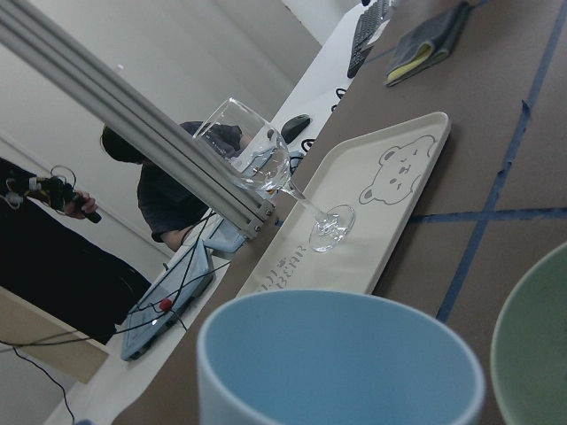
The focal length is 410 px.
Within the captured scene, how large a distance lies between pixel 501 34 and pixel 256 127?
13.25 inches

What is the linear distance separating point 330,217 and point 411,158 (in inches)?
4.60

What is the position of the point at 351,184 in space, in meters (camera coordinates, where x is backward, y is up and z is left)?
(-0.538, 0.040, -0.088)

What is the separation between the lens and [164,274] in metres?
1.103

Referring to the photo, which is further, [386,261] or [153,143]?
[153,143]

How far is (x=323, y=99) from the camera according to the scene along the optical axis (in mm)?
1195

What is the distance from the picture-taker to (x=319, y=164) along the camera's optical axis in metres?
0.662

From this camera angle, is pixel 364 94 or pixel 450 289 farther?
pixel 364 94

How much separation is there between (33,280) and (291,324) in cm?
125.7

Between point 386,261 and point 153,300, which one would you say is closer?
point 386,261

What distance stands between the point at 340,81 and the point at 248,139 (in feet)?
2.786

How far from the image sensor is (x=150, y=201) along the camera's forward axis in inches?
62.59

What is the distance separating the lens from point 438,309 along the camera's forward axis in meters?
0.319

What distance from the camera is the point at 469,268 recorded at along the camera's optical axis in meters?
0.323

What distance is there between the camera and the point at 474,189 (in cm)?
37.5

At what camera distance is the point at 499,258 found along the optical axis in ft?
1.018

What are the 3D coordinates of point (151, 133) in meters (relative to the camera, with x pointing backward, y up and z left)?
(-0.565, 0.112, 0.182)

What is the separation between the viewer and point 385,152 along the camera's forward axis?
20.75 inches

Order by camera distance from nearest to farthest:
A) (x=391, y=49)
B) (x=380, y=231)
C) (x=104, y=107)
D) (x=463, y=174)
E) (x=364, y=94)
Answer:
1. (x=463, y=174)
2. (x=380, y=231)
3. (x=104, y=107)
4. (x=364, y=94)
5. (x=391, y=49)

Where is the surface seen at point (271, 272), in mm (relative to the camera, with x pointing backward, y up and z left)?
(-539, -75, 16)

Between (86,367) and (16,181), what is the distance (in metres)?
0.506

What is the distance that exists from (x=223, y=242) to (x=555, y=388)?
79.3 cm

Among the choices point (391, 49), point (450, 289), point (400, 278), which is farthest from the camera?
point (391, 49)
